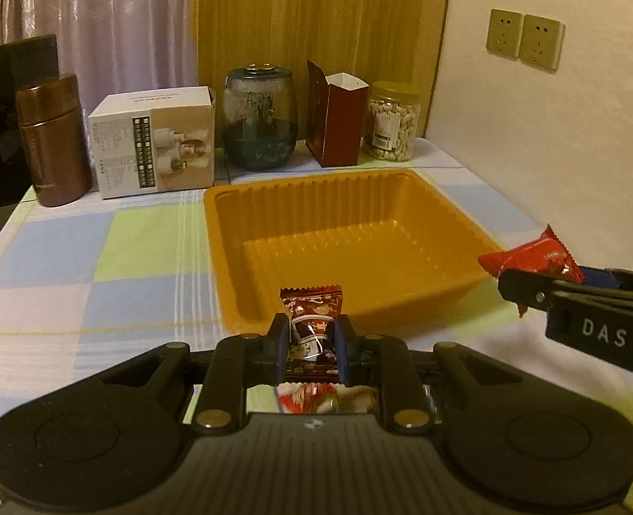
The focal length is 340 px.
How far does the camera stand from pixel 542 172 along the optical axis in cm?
45.8

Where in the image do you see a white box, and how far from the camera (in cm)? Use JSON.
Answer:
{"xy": [152, 147], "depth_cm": 41.9}

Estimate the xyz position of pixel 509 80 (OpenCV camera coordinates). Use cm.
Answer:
(34.6, -31.0, 47.0)

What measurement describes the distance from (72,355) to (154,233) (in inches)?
7.66

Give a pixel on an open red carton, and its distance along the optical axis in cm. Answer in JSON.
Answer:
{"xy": [338, 119], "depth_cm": 51.2}

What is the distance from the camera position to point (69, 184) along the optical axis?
1.351 ft

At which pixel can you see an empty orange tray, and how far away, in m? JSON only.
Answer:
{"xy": [348, 242], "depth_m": 0.409}

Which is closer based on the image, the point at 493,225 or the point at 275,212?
the point at 275,212

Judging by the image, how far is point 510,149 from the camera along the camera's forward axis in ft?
1.689

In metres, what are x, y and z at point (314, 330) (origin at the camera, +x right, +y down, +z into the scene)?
(-0.001, 0.033, 0.151)

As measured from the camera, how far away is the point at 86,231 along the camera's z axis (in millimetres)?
379

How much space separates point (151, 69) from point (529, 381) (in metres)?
1.469

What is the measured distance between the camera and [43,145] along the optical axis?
0.354 m

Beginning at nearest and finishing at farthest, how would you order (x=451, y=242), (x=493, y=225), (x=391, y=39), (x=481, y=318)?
(x=481, y=318)
(x=451, y=242)
(x=493, y=225)
(x=391, y=39)

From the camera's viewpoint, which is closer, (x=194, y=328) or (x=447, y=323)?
(x=194, y=328)

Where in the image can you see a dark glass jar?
[260, 117]

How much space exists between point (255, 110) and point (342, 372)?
0.452m

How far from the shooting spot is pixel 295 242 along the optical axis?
15.78 inches

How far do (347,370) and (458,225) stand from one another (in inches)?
11.90

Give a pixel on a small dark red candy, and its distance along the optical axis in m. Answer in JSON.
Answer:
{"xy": [313, 320], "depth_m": 0.155}

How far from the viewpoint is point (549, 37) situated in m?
0.353

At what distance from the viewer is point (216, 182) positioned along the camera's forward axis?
0.499 metres

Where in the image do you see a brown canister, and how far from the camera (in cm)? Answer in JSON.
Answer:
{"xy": [52, 138], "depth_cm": 35.8}
